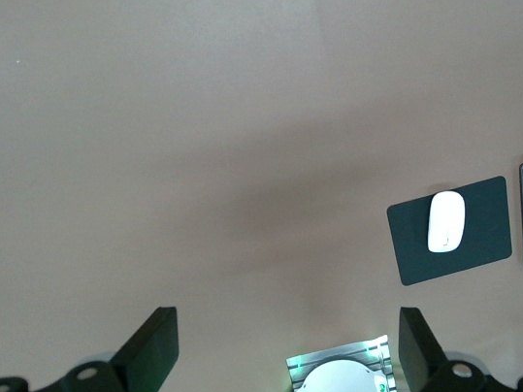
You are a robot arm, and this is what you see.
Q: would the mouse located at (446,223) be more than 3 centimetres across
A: yes
